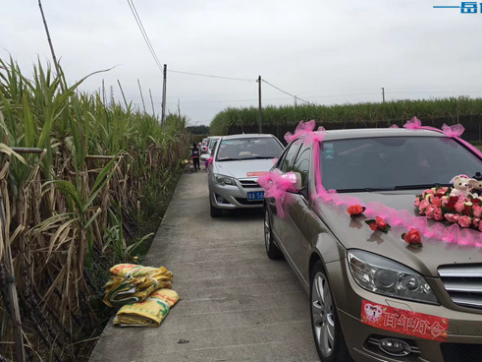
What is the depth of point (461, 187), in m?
2.686
